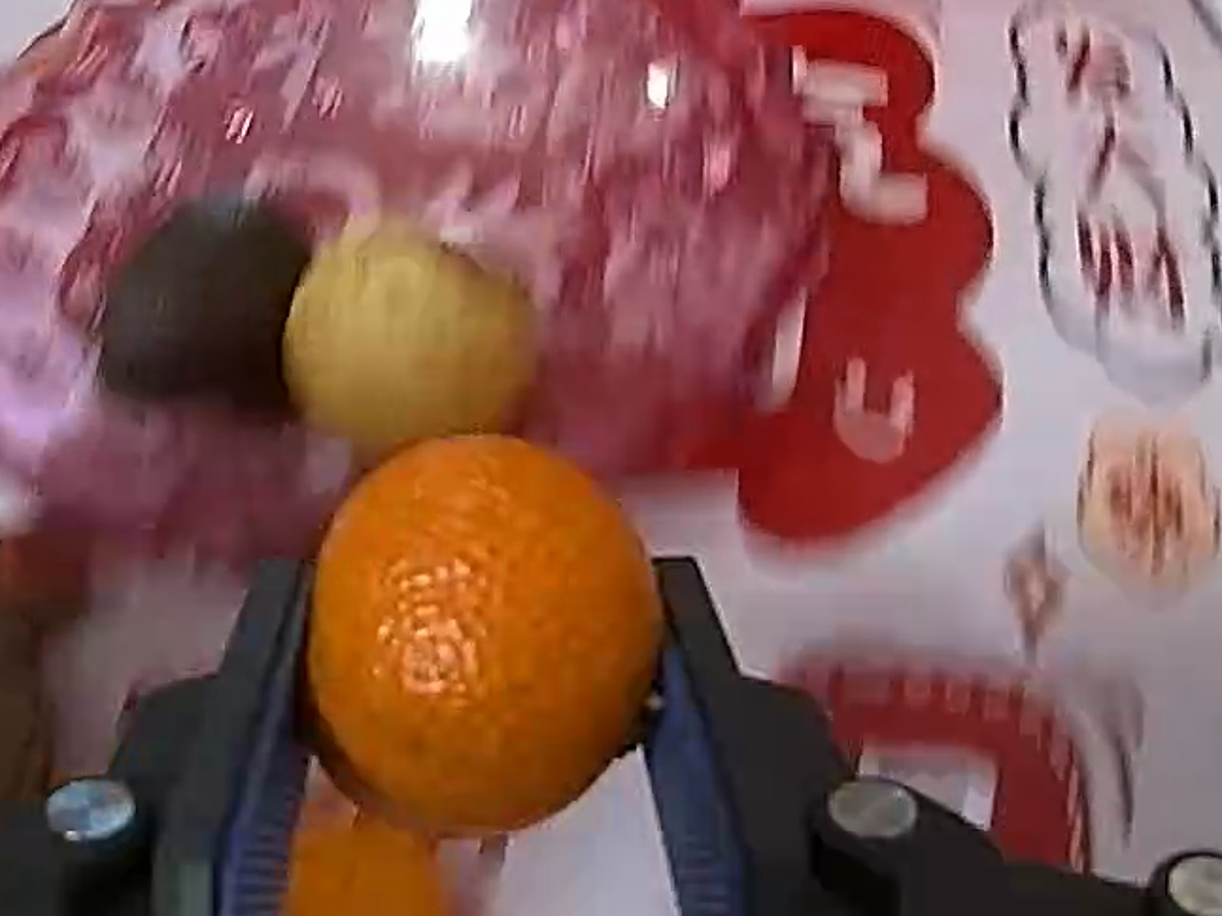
Prompt: If the image were flipped left-to-right, on which side of the dark round fruit located at (199, 299) would the yellowish round fruit located at (414, 320) be, right or left?
Response: Left

Prompt: Ranked by vertical place in the image, with rank 1 nearest the top edge, which of the small orange located at (480, 631) or the yellowish round fruit located at (414, 320) has the higher-numbered rank?
Response: The small orange

Prompt: Which way should a wrist camera swing, left or right, to re-center its view from the dark round fruit located at (199, 299) to the small orange located at (480, 631)?
Response: Right

Prompt: Answer true or false: the small orange located at (480, 631) would be the longer one if set beside the yellowish round fruit located at (414, 320).
Response: False

Prompt: With +z pointing forward from the camera, does the yellowish round fruit located at (414, 320) have the greater z coordinate compared with the small orange located at (480, 631)?
Response: Yes

